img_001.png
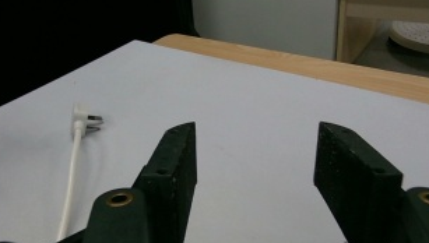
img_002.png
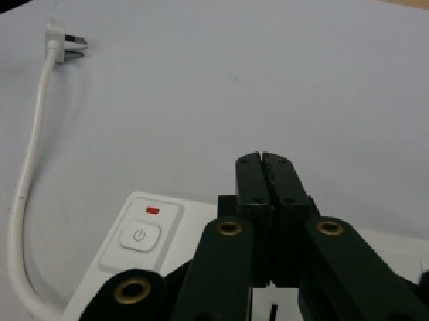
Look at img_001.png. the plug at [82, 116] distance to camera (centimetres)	37.0
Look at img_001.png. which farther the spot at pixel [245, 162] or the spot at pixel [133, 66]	spot at pixel [133, 66]
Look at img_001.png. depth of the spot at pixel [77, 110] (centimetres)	37.3
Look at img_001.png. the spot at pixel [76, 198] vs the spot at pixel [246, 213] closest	spot at pixel [246, 213]
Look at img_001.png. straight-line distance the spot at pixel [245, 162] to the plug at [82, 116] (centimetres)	20.7
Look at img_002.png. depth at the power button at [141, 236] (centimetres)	14.1
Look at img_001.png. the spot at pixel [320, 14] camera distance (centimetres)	136.6
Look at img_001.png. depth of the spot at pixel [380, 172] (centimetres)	7.1
